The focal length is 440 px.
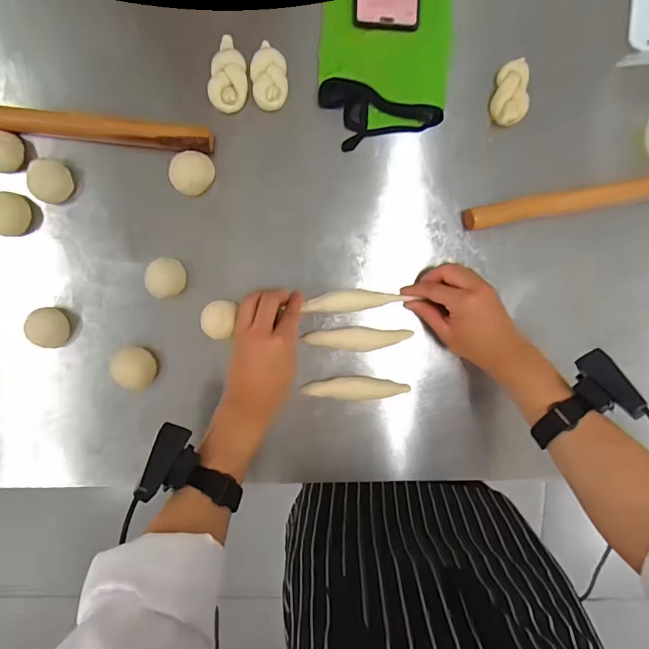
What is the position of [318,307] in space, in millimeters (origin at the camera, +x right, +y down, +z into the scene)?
(-7, -20, 514)

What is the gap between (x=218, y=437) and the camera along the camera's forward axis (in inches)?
17.26

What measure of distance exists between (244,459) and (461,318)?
27.7 centimetres

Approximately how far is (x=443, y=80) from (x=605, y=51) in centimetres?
22.0

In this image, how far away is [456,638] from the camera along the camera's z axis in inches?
18.63

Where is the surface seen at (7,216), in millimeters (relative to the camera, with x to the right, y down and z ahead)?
(-355, -120, 488)

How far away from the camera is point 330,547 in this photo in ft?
2.11

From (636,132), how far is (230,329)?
566 millimetres

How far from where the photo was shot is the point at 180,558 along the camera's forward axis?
348 mm

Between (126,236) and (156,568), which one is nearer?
(156,568)

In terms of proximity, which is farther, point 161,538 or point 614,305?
point 614,305

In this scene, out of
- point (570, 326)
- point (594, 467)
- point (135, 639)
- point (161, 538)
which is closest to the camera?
point (135, 639)

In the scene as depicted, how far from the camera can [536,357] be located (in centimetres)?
46.0

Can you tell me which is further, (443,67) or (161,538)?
(443,67)

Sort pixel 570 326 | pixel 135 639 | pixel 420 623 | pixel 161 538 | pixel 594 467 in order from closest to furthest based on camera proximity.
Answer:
pixel 135 639
pixel 161 538
pixel 594 467
pixel 420 623
pixel 570 326

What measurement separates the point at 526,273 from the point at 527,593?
0.43 meters

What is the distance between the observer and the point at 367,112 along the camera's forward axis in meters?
0.51

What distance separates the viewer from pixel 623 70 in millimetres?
536

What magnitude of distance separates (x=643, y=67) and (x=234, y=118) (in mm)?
495

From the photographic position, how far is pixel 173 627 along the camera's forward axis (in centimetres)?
32.4

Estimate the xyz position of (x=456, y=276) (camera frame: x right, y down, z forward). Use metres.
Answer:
(0.151, -0.055, 0.499)

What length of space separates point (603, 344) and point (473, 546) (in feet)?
1.22

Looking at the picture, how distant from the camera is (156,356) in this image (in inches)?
20.87
